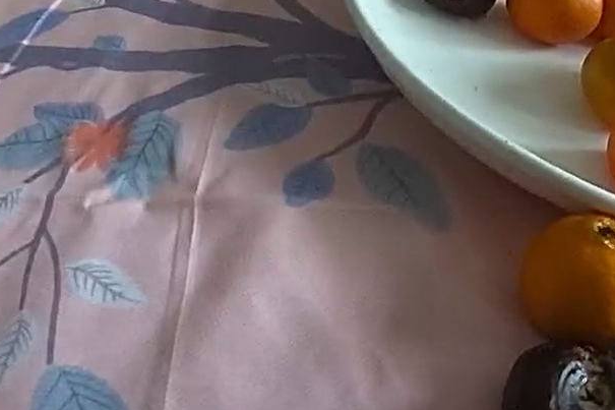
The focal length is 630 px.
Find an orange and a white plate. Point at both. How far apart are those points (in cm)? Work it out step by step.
Orange: pixel (588, 285), depth ≈ 16.5 cm
White plate: pixel (503, 97), depth ≈ 24.3 cm
Offset in the image plane ≈ 7.7 cm
Depth offset = 24.3 − 16.5 = 7.8 cm
Distance = √(offset in the image plane² + depth offset²) = √(7.7² + 7.8²) = 11.0 cm
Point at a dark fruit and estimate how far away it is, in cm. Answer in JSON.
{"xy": [571, 404], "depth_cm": 15.4}
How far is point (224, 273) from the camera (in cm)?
18.0
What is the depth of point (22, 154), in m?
0.20
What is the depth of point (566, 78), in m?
0.26
